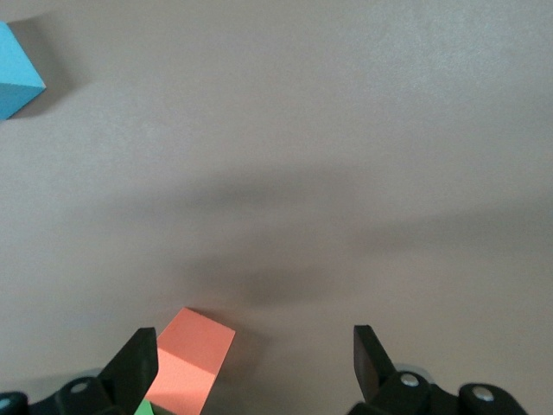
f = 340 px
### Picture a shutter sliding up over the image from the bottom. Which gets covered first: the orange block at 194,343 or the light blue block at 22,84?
the orange block

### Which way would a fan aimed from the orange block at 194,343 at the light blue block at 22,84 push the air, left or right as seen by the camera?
left

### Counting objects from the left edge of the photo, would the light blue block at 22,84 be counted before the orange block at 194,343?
yes

